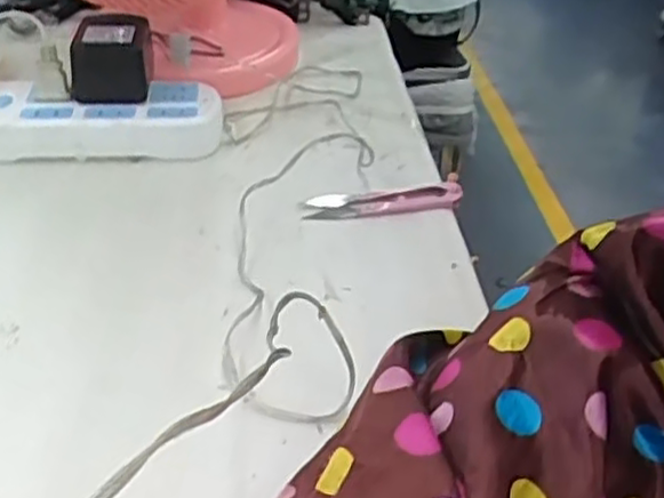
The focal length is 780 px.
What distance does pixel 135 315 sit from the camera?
1.351 feet

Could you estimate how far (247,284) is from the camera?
0.434 metres

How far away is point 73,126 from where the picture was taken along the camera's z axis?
0.516 m

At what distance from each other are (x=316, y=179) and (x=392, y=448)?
284mm

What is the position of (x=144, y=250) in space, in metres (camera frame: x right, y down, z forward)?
(-0.112, 0.001, 0.464)

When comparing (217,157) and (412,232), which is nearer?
(412,232)

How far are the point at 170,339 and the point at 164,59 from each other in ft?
0.994

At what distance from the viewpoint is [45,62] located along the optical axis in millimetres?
540

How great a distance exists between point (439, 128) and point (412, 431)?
1.285 meters

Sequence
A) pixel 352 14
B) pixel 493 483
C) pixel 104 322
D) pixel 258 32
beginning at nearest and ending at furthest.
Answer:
pixel 493 483 → pixel 104 322 → pixel 258 32 → pixel 352 14

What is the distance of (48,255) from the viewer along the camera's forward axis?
44.6cm

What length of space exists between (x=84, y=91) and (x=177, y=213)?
11.8cm

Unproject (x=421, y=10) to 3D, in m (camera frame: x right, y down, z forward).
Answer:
(0.148, -0.396, 1.306)

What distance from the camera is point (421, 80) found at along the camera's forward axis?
1.431 meters

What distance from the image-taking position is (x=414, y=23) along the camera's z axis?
135.7 cm

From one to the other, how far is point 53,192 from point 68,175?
24mm

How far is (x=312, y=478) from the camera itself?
0.293 meters

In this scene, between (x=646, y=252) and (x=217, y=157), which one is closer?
(x=646, y=252)

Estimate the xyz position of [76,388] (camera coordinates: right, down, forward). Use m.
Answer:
(-0.121, 0.066, 0.366)

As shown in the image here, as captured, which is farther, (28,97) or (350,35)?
(350,35)

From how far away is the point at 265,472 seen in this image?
33.2 cm

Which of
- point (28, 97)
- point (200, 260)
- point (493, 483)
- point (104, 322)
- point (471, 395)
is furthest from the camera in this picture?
point (28, 97)
